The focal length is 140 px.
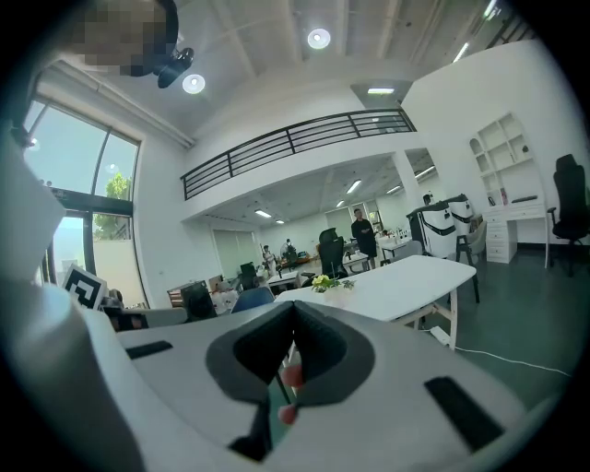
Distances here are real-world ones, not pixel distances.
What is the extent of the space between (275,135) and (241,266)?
4.477m

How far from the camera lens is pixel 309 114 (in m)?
2.756

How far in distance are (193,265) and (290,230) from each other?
164.21 inches

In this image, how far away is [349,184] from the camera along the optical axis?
4.455m

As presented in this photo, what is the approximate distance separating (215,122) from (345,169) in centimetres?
386.7

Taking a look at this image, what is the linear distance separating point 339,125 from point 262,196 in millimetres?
2628

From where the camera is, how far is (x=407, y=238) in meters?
2.439

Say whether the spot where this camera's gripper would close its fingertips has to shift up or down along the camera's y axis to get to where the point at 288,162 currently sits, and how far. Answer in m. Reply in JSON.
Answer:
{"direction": "up", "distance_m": 1.455}

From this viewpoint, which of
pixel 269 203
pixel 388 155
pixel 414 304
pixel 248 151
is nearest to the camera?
pixel 414 304

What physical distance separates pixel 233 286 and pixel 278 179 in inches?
118.35

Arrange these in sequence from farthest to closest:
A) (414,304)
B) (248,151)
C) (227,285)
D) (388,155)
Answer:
(227,285) > (248,151) > (388,155) > (414,304)

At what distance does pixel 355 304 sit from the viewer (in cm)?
61.8

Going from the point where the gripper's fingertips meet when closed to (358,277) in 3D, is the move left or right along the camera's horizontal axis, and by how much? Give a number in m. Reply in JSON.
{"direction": "right", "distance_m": 0.469}

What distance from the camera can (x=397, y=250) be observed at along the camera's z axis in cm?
229.9

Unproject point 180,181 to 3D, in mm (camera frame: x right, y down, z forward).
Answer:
(-3135, -1446, 3014)

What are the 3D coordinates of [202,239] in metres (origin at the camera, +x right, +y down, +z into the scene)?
(-2.657, 0.142, 3.540)

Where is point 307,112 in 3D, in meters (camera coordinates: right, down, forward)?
(0.289, -2.965, 2.761)

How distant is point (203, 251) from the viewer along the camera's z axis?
11.395 ft

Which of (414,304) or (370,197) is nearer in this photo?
(414,304)

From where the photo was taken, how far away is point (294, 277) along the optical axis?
2562mm

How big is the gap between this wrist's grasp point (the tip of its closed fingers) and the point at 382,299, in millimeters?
684

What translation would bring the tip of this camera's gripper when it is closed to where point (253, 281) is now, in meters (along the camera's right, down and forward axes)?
(-1.556, 1.729, 4.859)

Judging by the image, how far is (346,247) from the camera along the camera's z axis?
16.988ft

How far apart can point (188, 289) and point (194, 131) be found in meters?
4.215

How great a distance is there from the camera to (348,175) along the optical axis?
3.772m

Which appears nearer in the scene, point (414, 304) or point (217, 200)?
point (414, 304)

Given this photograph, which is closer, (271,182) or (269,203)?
(271,182)
